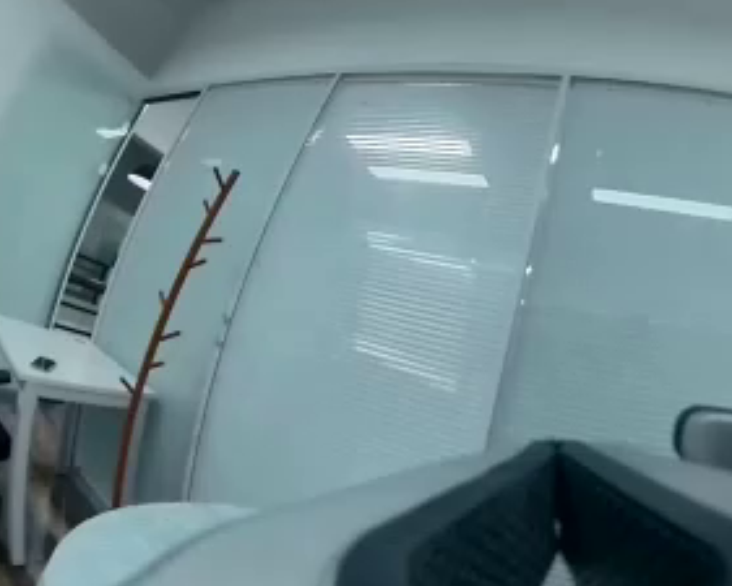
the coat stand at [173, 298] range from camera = 1592 mm.
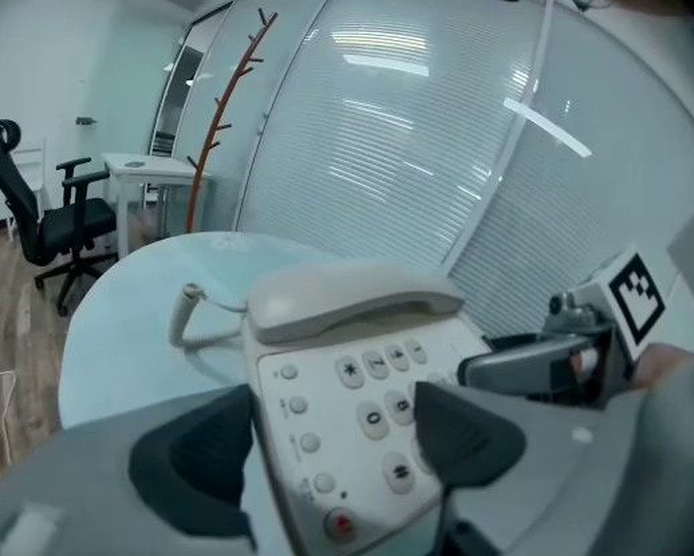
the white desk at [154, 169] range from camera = 747 mm.
